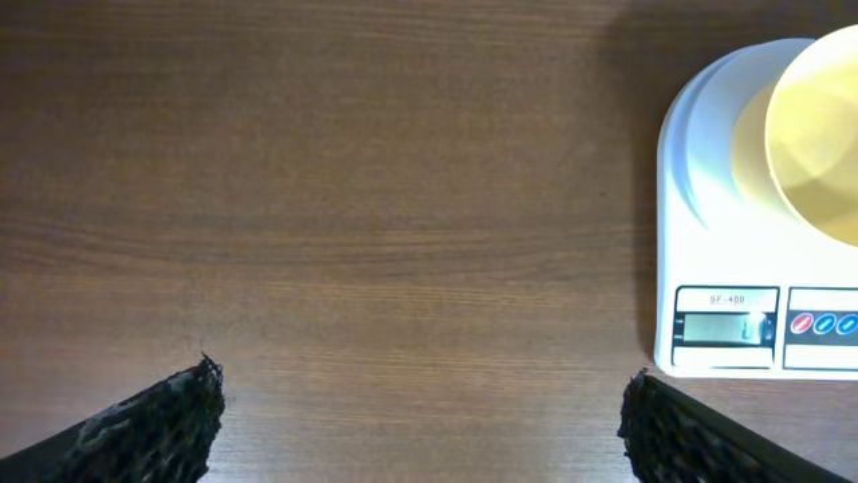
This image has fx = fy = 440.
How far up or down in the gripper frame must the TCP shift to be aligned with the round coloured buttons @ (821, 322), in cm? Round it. Down by 10cm
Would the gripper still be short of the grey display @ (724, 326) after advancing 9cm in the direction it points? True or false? True
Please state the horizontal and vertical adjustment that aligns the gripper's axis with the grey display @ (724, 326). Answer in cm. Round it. Right by 20cm; down by 10cm
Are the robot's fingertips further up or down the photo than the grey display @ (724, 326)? Down
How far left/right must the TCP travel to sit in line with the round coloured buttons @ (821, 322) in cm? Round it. Right by 26cm
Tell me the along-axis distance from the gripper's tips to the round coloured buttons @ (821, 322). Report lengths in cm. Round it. 16cm
